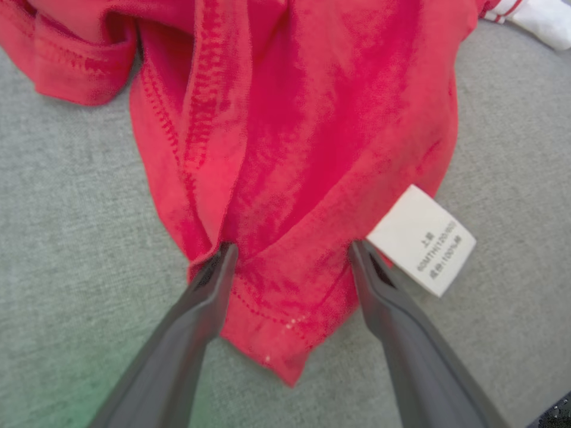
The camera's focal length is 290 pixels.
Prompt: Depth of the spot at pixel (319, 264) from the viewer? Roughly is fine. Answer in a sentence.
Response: From the lens, the spot at pixel (319, 264) is about 101 mm away.

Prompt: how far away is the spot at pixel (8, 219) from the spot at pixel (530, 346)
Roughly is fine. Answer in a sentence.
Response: The direct distance between the spot at pixel (530, 346) and the spot at pixel (8, 219) works out to 183 mm.

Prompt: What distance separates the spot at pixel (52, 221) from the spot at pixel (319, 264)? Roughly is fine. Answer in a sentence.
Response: distance from the spot at pixel (52, 221) to the spot at pixel (319, 264) is roughly 86 mm

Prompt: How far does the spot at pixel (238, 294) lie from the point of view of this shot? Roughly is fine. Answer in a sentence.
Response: The camera's distance to the spot at pixel (238, 294) comes out to 94 mm.

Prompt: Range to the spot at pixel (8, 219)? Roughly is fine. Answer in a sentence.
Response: The photo places the spot at pixel (8, 219) at a depth of 85 mm.

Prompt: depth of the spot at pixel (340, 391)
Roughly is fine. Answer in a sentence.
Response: The camera sees the spot at pixel (340, 391) at a depth of 88 mm.

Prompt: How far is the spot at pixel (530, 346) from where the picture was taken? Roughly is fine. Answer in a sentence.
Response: From the viewpoint of this photo, the spot at pixel (530, 346) is 101 mm away.

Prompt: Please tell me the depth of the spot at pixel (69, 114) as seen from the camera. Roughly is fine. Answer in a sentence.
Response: In camera coordinates, the spot at pixel (69, 114) has a depth of 102 mm.

